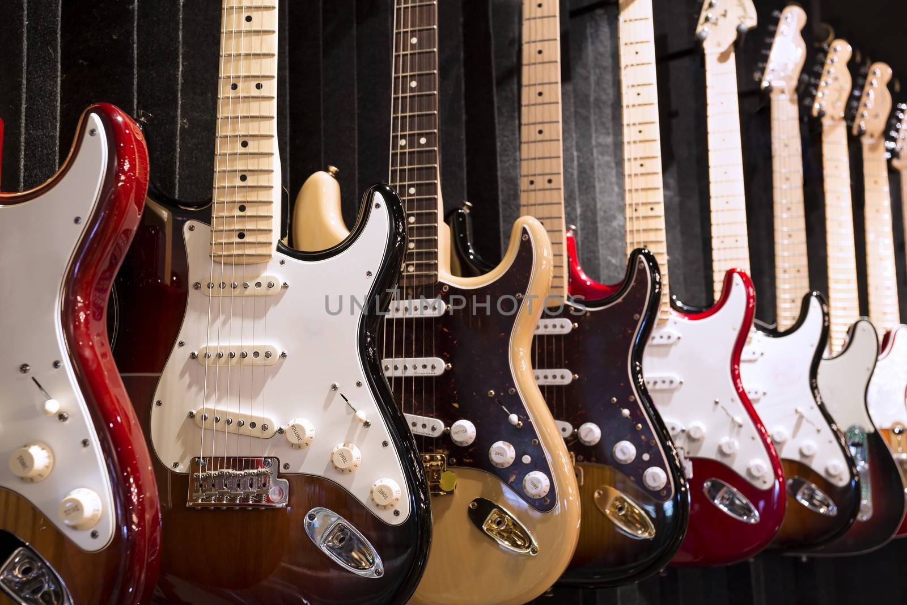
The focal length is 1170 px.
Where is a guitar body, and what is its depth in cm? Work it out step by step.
Pixel: (603, 409)
Endpoints: (568, 232), (647, 575)
Apparent size = √((647 - 568)² + (575 - 232)²) = 352 px
Physical size ≈ 40.3 cm
Distance = focal length × physical size / apparent size = 1170 × 40.3 / 352 = 134.0 cm
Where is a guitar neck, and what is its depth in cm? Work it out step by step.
Pixel: (725, 168)
Endpoints: (720, 51), (720, 295)
Apparent size = 295 - 51 = 244 px
Physical size ≈ 39.0 cm
Distance = focal length × physical size / apparent size = 1170 × 39.0 / 244 = 187.0 cm
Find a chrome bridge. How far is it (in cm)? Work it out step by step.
Pixel: (236, 482)
Endpoints: (190, 482), (288, 485)
Apparent size = √((288 - 190)² + (485 - 482)²) = 98 px
Physical size ≈ 9.1 cm
Distance = focal length × physical size / apparent size = 1170 × 9.1 / 98 = 108.6 cm
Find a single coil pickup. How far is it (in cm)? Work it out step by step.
Pixel: (234, 422)
Endpoints: (190, 414), (276, 429)
Apparent size = √((276 - 190)² + (429 - 414)²) = 87 px
Physical size ≈ 8.2 cm
Distance = focal length × physical size / apparent size = 1170 × 8.2 / 87 = 110.3 cm
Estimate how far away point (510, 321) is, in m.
1.23
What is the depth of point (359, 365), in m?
1.09
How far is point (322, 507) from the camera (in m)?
1.06
